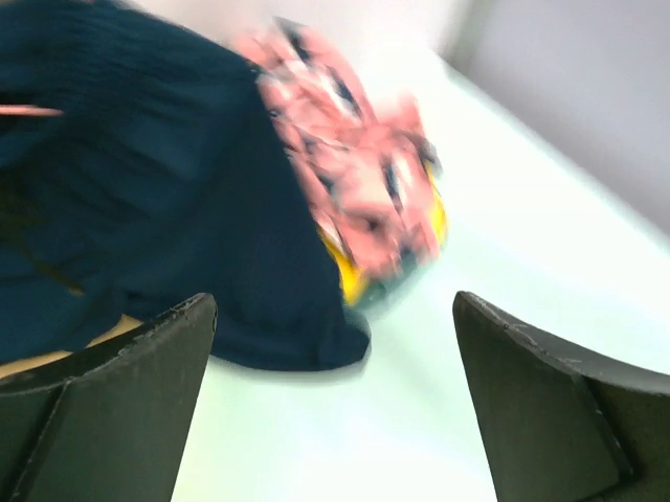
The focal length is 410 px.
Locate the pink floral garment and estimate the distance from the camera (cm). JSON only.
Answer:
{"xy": [356, 178], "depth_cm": 41.0}

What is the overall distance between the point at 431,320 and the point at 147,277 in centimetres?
35.9

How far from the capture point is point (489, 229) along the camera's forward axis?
63.7 cm

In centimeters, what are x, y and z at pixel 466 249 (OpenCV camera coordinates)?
(19.3, -0.7, 61.6)

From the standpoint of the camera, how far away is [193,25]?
1.626ft

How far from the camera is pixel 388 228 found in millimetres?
452

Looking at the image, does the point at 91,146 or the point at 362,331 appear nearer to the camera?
the point at 91,146

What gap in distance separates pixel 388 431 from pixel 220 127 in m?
0.398

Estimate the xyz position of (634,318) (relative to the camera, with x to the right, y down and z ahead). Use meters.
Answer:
(0.422, 0.092, 0.576)

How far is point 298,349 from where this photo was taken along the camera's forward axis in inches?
19.93

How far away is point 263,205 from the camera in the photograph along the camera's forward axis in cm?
32.7

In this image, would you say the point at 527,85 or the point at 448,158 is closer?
the point at 448,158

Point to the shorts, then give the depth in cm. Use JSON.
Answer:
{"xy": [156, 208], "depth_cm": 30.0}

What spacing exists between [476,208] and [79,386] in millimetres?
649

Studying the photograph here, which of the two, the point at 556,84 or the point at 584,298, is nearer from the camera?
the point at 584,298

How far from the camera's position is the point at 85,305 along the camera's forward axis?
42.6 cm

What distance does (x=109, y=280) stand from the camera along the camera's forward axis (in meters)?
0.406

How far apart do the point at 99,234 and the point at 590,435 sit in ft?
1.174

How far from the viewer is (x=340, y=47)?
68.4cm
